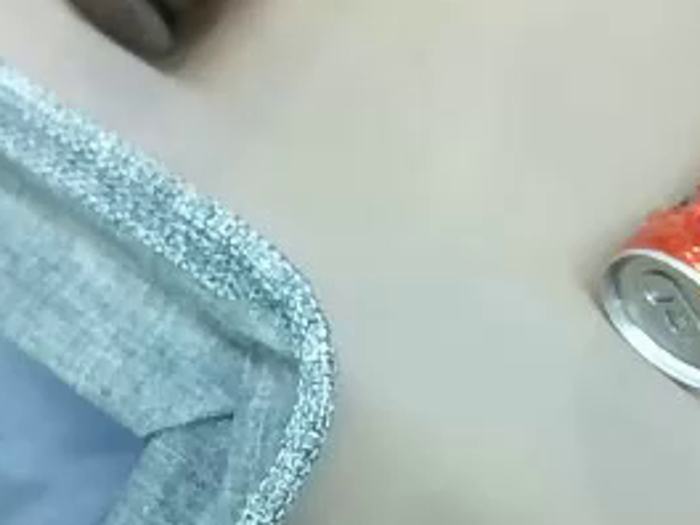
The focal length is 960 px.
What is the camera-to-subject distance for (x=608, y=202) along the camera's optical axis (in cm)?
28.9

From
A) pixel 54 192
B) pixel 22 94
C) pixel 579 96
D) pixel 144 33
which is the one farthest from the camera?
pixel 579 96

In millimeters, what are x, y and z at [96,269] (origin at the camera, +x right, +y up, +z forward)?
(-64, -1, 240)

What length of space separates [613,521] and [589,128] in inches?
4.72

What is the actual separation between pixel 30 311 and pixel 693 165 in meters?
0.206

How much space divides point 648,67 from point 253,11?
0.418 feet

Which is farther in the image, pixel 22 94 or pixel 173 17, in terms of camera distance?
pixel 173 17

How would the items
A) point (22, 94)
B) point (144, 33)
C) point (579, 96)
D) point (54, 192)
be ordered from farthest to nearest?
point (579, 96) > point (144, 33) > point (54, 192) > point (22, 94)

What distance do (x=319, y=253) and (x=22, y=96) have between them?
0.112m

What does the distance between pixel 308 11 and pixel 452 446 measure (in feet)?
0.447

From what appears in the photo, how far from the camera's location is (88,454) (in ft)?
0.798

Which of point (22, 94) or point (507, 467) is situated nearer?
point (22, 94)

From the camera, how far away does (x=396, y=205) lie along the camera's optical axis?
279 mm

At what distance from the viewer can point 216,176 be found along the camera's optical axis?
273mm

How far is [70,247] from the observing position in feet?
0.788

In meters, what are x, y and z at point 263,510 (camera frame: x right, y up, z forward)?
(-0.014, -0.041, 0.157)

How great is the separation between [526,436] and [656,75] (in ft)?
0.412

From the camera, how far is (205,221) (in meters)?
0.176

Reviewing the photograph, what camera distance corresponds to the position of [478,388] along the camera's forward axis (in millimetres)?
271

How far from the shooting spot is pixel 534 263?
281mm

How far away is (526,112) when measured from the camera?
0.955 ft

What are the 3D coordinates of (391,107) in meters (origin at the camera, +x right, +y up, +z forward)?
(0.012, 0.046, 0.285)

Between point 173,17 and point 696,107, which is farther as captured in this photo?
point 696,107
